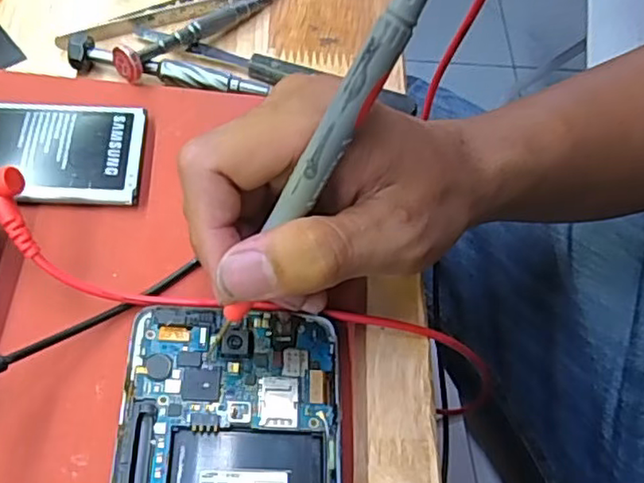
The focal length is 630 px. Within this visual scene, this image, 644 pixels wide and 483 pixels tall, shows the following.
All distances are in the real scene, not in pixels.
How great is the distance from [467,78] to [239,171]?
1.374 metres

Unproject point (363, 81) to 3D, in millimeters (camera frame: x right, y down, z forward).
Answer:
(11, -43, 174)

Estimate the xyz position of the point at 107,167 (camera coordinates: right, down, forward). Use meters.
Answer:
(-0.092, -0.032, 0.265)

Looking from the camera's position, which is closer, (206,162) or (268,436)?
(206,162)

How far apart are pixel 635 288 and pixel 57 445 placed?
41.2 cm

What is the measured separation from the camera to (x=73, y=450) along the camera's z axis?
20.7cm

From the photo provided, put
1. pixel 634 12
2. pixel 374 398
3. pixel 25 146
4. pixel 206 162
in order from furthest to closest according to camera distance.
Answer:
1. pixel 634 12
2. pixel 25 146
3. pixel 374 398
4. pixel 206 162

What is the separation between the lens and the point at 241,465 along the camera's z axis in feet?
0.690

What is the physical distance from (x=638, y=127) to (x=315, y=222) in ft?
0.652

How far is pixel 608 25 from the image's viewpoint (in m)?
1.166

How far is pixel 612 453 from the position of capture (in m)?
0.417

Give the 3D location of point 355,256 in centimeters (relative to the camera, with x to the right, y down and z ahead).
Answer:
(1.0, 0.5, 18.8)

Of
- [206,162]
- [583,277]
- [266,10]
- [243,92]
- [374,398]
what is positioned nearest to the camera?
[206,162]

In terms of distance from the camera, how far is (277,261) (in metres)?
0.185

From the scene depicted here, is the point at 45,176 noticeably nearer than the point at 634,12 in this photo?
Yes

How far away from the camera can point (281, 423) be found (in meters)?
0.216

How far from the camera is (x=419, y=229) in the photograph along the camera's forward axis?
20.2 centimetres

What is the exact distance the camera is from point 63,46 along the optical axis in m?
0.316

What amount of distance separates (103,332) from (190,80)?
0.451 feet

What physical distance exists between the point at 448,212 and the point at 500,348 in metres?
0.282

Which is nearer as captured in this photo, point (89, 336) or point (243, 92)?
point (89, 336)

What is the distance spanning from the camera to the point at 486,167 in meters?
0.248

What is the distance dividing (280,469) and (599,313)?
33.0 cm
